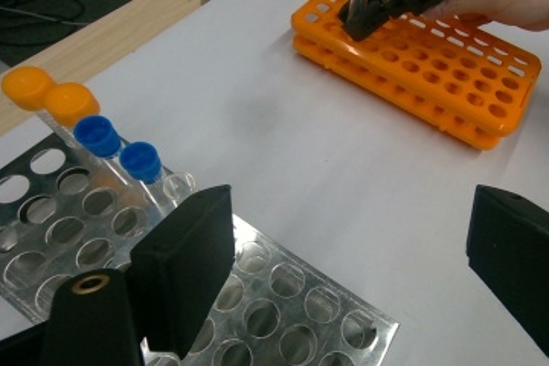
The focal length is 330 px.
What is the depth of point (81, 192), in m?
0.193
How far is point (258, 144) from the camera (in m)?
0.311
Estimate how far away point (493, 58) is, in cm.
33.9
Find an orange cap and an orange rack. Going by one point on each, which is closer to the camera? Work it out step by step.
Orange cap: at (28, 83), depth: about 16.5 cm
Orange rack: at (453, 73), depth: about 32.3 cm
Depths: 16.5 < 32.3
Closer: orange cap
